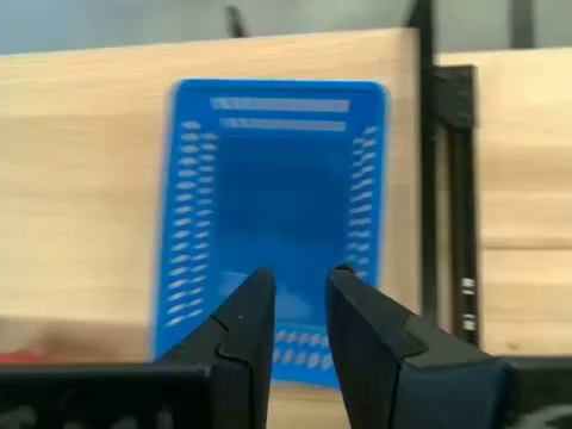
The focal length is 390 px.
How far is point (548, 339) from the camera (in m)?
0.363
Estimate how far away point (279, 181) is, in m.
0.257
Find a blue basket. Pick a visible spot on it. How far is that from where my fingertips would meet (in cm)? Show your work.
Where the fingertips would meet: at (301, 282), depth ≈ 10.9 cm
Blue basket: at (274, 184), depth ≈ 25.7 cm
Ahead = object depth - fingertip depth = 25.7 - 10.9 = 14.8 cm
Right of the fingertips ≈ -0.3 cm
Down from the fingertips ≈ -4.0 cm
Distance = √(ahead² + right² + down²) = √(14.8² + (-0.3)² + (-4.0)²) = 15.3 cm
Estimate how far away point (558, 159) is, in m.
0.372
